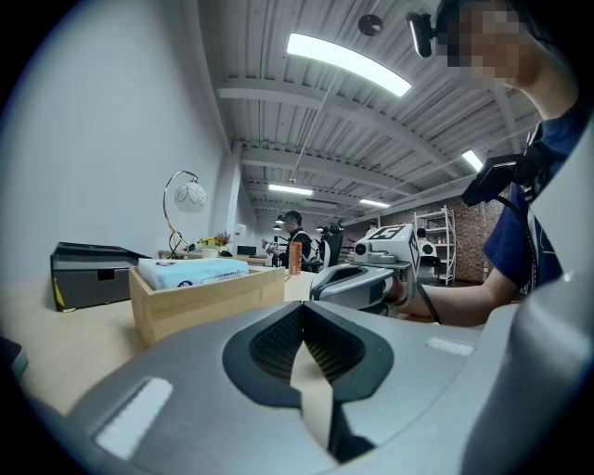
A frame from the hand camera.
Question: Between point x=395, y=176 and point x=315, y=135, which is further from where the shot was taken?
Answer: point x=395, y=176

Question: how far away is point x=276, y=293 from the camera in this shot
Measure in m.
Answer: approximately 0.24 metres

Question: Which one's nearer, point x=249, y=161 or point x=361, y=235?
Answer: point x=249, y=161

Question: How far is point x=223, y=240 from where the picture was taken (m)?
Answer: approximately 1.76 metres

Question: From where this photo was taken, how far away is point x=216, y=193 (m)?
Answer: approximately 2.58 metres

